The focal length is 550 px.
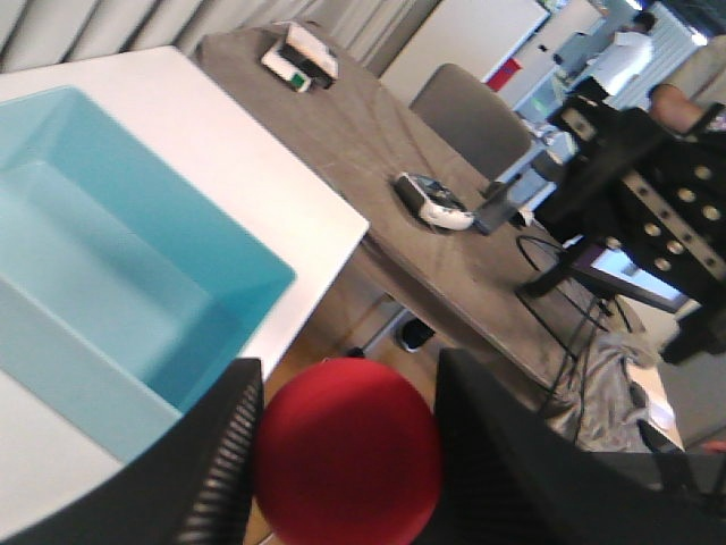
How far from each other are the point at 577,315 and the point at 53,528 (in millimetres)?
1529

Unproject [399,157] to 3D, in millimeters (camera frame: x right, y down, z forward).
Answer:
(95, -231, 1420)

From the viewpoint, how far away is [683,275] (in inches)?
11.05

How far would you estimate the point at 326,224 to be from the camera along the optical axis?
961 millimetres

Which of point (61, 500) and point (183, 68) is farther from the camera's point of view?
point (183, 68)

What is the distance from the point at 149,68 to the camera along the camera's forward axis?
0.911 meters

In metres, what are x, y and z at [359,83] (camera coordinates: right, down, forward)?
(-0.011, -0.471, 1.598)

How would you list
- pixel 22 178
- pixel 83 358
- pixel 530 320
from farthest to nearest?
1. pixel 530 320
2. pixel 22 178
3. pixel 83 358

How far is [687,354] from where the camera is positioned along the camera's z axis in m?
0.273

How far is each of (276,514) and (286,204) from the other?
837mm

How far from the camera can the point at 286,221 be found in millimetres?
887

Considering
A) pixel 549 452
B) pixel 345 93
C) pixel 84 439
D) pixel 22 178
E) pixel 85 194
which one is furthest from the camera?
pixel 345 93

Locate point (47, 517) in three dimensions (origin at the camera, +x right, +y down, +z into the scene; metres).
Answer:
(-0.038, 0.032, 0.067)

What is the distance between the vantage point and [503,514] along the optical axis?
0.081 m

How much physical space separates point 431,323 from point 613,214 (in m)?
0.884

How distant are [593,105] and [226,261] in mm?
464

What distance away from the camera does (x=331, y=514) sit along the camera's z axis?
0.322 feet

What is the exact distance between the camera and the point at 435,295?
1.110m

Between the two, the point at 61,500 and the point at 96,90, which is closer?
the point at 61,500

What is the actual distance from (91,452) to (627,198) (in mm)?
453

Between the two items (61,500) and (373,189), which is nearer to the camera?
(61,500)

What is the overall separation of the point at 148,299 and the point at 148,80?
0.442 m

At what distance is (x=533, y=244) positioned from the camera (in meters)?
1.628
